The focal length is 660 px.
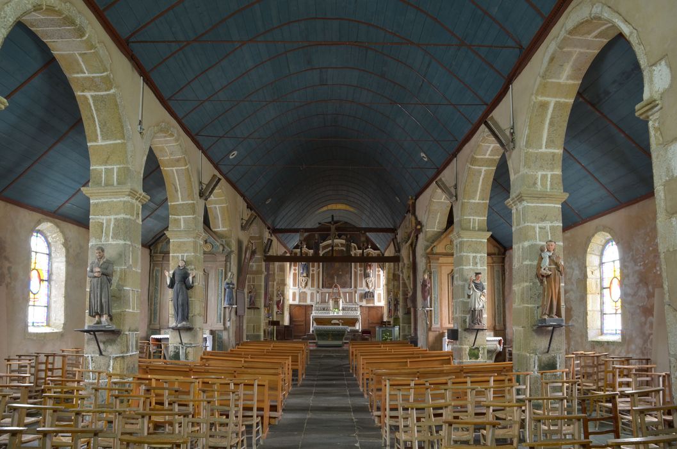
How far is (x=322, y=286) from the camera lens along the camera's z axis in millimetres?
43250

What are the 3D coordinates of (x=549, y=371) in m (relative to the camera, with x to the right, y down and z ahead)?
(2.86, 1.99, 8.90)

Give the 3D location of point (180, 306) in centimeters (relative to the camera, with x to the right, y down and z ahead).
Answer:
(-334, 174, 1388)

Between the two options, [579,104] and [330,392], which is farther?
[330,392]

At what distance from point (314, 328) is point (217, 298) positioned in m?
9.89

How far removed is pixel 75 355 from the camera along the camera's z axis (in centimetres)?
1231

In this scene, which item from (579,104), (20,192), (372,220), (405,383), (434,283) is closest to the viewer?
(405,383)

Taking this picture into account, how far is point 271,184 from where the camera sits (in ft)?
72.7

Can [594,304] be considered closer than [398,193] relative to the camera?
Yes

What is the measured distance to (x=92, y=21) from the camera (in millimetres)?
8812

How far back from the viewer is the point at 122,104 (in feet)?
32.5

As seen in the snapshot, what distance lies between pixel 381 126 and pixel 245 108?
476cm

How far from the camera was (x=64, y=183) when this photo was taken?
1403 cm

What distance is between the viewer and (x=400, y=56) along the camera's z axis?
13.6 meters

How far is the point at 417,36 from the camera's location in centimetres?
1238

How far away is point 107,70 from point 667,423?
9.15 m

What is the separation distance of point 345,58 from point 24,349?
9462mm

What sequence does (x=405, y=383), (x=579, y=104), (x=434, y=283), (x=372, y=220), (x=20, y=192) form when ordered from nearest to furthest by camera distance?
(x=405, y=383)
(x=579, y=104)
(x=20, y=192)
(x=434, y=283)
(x=372, y=220)

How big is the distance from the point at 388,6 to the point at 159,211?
9962mm

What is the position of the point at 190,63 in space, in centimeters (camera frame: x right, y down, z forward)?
(-267, -290, 1188)

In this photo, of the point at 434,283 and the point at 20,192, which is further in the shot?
the point at 434,283

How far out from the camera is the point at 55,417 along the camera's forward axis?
5781 millimetres

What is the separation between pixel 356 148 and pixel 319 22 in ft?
30.4
